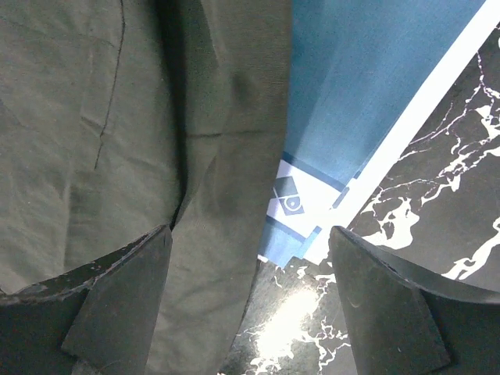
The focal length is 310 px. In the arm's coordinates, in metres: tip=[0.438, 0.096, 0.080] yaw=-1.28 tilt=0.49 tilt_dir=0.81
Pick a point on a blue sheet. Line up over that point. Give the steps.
Blue sheet: pixel (367, 85)
Going straight down, the gripper lands at: (266, 197)
Error right in the image: about 0.051 m
Error up in the image: about 0.061 m
Image right, in the arm's axes = (cos(yaw), sin(yaw)) = (cos(-1.28), sin(-1.28)) = (0.287, -0.958)
Image up, in the arm's axes = (-sin(yaw), cos(yaw)) = (0.958, 0.287)
Move = error right * image right + error up * image up = 0.051 * (0.287, -0.958) + 0.061 * (0.958, 0.287) = (0.073, -0.031) m
Goal = tip + move = (0.438, 0.096) + (0.073, -0.031) = (0.511, 0.065) m
Length of the move = sqrt(0.073^2 + (-0.031)^2) = 0.079 m
Lined up before the move (within 0.02 m)? 0.079 >= 0.02, so no
